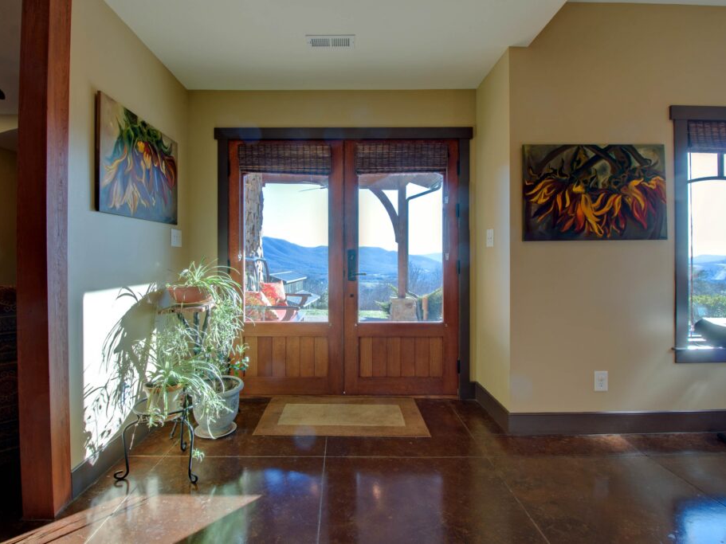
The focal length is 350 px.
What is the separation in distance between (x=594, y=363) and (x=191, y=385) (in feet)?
8.58

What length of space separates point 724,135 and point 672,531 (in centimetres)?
256

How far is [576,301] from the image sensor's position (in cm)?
241

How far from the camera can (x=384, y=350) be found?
3.04 meters

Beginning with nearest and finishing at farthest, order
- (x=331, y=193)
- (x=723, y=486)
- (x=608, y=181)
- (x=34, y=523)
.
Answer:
(x=34, y=523) → (x=723, y=486) → (x=608, y=181) → (x=331, y=193)

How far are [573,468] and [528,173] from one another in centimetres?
182

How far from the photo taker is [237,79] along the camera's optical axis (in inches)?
109

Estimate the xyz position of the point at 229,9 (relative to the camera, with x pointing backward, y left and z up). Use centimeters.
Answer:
(-199, 78, 153)

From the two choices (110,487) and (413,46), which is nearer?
(110,487)

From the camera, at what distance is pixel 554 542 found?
4.83 feet

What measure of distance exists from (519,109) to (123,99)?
255cm

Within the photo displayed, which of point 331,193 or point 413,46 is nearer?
point 413,46

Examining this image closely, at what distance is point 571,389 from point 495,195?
146 centimetres

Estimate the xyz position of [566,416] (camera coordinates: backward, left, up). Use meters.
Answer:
(-2.40, -1.38, -0.98)

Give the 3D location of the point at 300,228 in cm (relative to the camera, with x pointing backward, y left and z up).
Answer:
(-304, 56, 38)

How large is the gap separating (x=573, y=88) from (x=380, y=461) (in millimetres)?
2744

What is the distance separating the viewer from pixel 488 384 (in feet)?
9.06

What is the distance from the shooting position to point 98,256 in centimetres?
187

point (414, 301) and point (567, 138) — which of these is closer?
point (567, 138)

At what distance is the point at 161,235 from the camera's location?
2502 millimetres

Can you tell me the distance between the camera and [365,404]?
9.37 ft

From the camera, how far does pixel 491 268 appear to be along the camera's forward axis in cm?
271

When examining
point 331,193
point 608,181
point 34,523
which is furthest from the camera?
point 331,193
